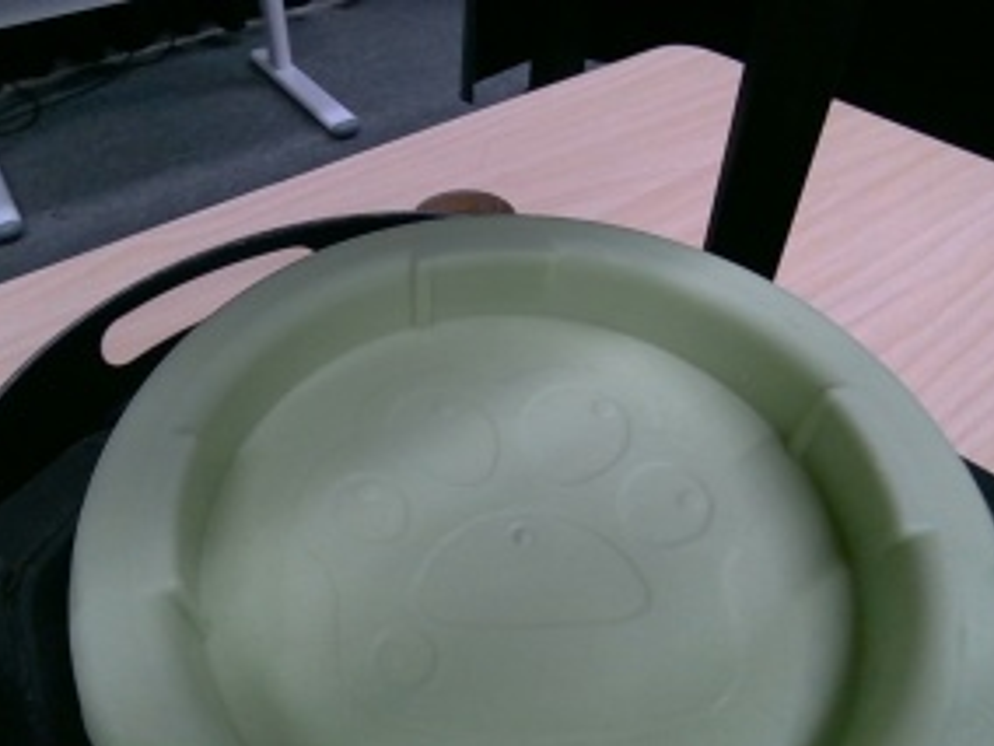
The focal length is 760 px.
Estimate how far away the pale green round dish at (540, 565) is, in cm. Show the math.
Real size ≈ 8.0 cm
Edge pixels: (82, 528), (992, 528)
Size in the image = 992 - 82 = 910 px
Depth = focal length × real size / size in the image = 760 × 8.0 / 910 = 6.7 cm
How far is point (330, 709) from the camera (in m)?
0.066
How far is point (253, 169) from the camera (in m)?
1.680
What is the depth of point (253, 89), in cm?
194.2
